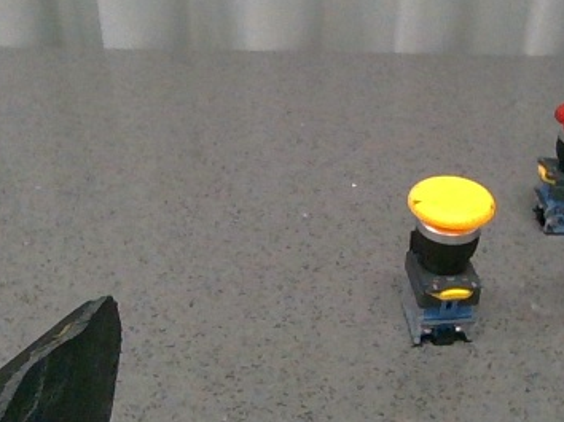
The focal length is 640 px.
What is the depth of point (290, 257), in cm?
36.9
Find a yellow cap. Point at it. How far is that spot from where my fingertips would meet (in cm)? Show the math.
Where the fingertips would meet: pixel (369, 312), depth ≈ 10.2 cm
Yellow cap: pixel (450, 204), depth ≈ 28.1 cm
Forward = object depth − fingertip depth = 28.1 − 10.2 = 17.9 cm
Right of the fingertips ≈ 5.1 cm
Down from the fingertips ≈ -1.0 cm
Straight-line distance = √(forward² + right² + down²) = √(17.9² + 5.1² + (-1.0)²) = 18.6 cm
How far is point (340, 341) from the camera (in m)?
0.308
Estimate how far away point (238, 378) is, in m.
0.287
